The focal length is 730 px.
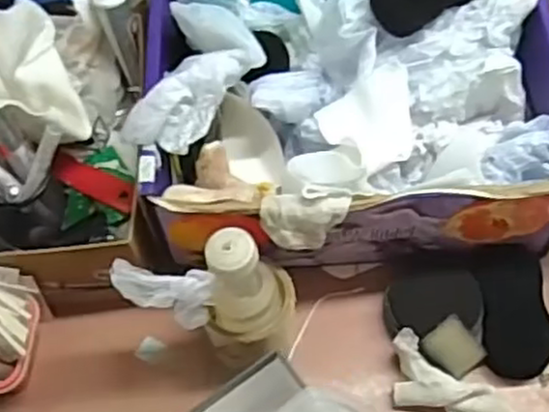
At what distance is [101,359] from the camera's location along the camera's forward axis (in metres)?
0.719

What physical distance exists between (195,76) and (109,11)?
0.172 m

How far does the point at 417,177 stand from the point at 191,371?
28.8cm

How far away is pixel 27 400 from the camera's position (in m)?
0.709

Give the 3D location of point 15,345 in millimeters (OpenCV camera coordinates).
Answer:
(-233, 127, 653)

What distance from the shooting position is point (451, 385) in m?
0.656

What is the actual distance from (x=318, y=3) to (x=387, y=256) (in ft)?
0.873

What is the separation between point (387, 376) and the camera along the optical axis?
0.697 metres

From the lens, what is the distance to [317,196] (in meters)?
0.641

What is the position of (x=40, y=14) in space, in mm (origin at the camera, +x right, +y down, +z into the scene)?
(-245, -198, 784)

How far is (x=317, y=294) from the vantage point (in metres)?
0.754

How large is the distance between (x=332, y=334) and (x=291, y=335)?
0.085 m

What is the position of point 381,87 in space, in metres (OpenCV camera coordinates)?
(0.100, -0.109, 0.692)

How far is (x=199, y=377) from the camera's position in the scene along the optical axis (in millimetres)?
699

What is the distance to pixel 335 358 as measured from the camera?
2.551ft

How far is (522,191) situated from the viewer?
0.637 metres

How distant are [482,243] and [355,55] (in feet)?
0.741
